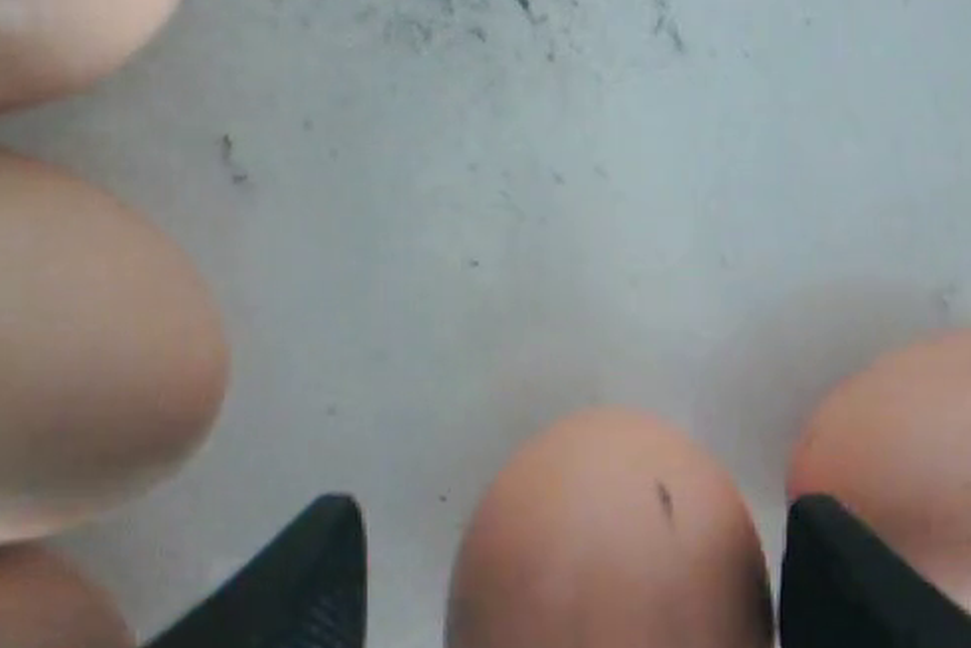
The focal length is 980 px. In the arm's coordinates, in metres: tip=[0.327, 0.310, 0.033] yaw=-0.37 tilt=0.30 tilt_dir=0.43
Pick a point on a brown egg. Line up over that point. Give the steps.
Brown egg: pixel (608, 647)
Going straight down, the gripper lands at: (585, 560)
Error right in the image ≈ -0.001 m
Error up in the image ≈ -0.003 m
Image right, in the arm's axes = (cos(yaw), sin(yaw)) = (cos(-0.37), sin(-0.37)) = (0.932, -0.362)
Image up, in the arm's axes = (-sin(yaw), cos(yaw)) = (0.362, 0.932)
Move = error right × image right + error up × image up = -0.001 × (0.932, -0.362) + (-0.003) × (0.362, 0.932) = (-0.002, -0.002) m
Target = tip + move = (0.327, 0.310) + (-0.002, -0.002) = (0.325, 0.308) m
Length of the move = √((-0.002)² + (-0.002)²) = 0.003 m
Lined up before moving (within 0.02 m)? 0.003 < 0.02, so yes
